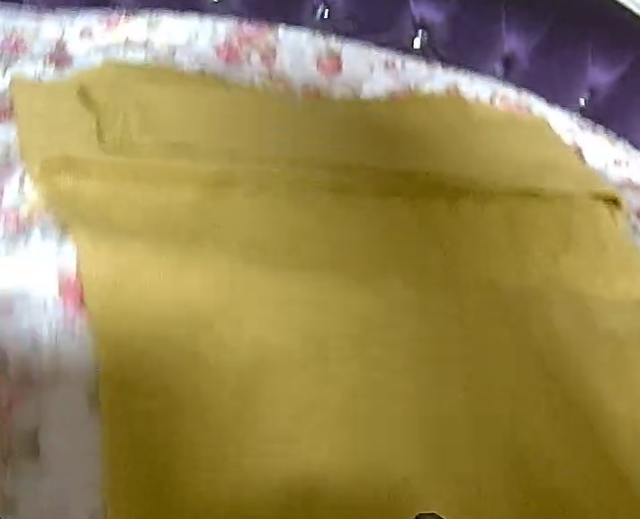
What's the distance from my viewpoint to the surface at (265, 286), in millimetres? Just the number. 281
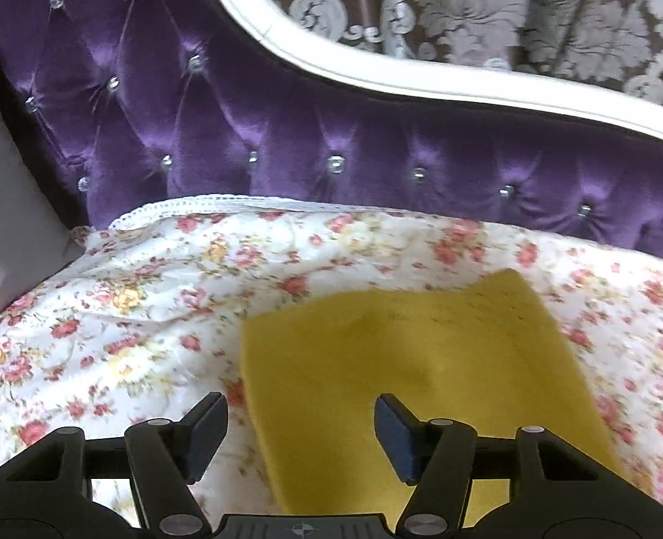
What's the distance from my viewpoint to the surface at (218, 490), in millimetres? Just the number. 196
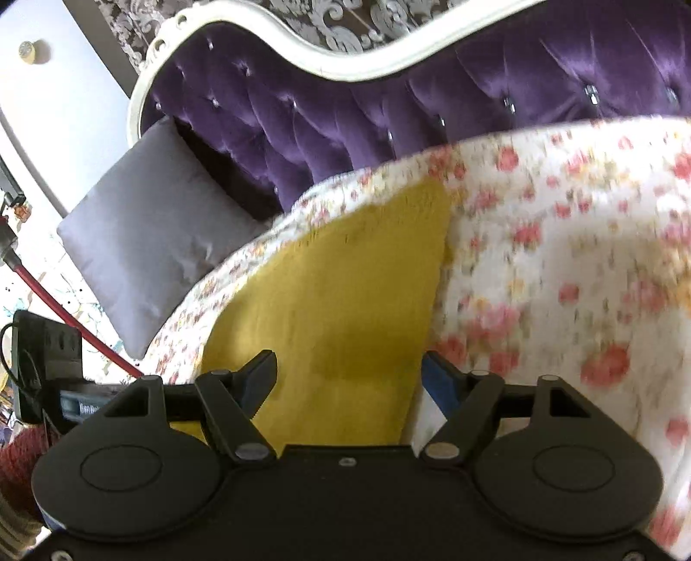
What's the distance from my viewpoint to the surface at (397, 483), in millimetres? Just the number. 48
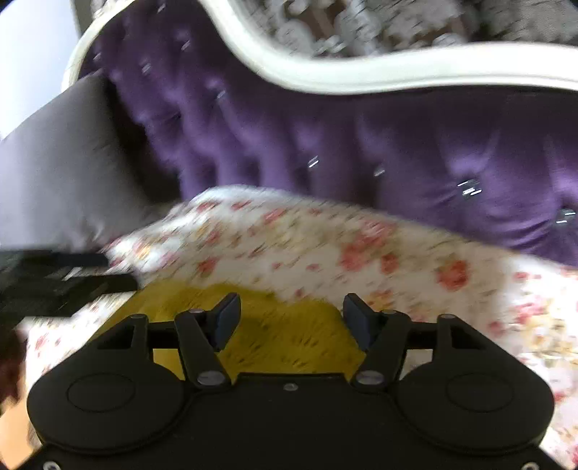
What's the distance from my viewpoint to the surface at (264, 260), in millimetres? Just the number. 241
